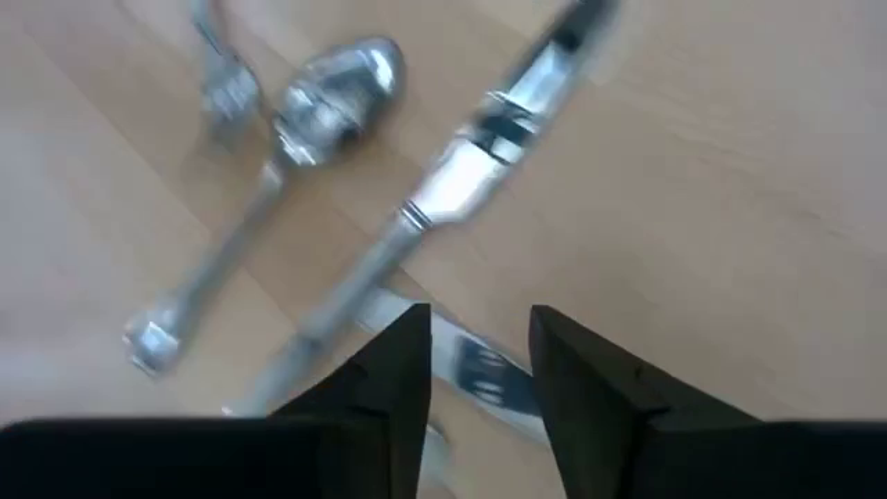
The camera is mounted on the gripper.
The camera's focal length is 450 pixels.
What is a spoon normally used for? Scooping, stirring or eating food
What vertical correction in the tool frame aligns the tool tip with the knife at x=458, y=180? up 0.8 inches
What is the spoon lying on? The spoon is lying on a light wooden surface.
Distance of the knife at x=458, y=180 from the lens? 6.6 inches
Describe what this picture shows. A black two-fingered gripper is above a light wooden surface with shiny metal cutlery scattered on it, slightly blurred.
